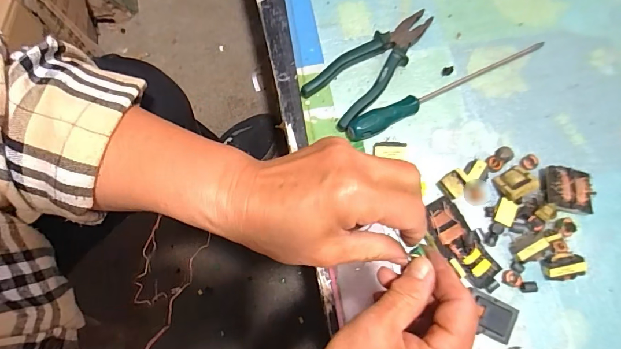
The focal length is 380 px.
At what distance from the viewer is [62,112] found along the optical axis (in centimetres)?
23.9

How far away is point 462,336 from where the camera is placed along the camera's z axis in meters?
0.213

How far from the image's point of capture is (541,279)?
0.438 m

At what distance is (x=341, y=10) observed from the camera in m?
0.536

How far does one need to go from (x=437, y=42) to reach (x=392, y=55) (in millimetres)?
74

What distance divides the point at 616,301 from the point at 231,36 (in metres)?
0.810

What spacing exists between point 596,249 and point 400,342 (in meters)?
0.369

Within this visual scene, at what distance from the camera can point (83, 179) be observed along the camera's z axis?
239mm

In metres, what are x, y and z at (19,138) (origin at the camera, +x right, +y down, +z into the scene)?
(-0.183, -0.022, 0.241)

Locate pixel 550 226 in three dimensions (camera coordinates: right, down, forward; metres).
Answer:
(0.284, 0.062, 0.452)

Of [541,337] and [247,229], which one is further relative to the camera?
[541,337]

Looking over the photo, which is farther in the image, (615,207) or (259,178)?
(615,207)

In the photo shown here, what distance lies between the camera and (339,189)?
0.681 feet

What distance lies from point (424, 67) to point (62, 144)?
432mm

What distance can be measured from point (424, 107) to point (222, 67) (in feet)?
1.641

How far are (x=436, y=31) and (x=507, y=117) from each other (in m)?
0.151

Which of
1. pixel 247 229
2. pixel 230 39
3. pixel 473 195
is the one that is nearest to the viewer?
pixel 247 229

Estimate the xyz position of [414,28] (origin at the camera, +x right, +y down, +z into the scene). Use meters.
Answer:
(0.138, -0.194, 0.509)

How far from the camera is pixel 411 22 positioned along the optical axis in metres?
0.512

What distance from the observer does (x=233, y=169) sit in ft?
0.799

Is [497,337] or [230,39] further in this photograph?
[230,39]

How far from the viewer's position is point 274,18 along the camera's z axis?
54.8 cm

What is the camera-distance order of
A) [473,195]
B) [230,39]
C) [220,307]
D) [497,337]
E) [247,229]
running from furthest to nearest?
[230,39], [220,307], [473,195], [497,337], [247,229]
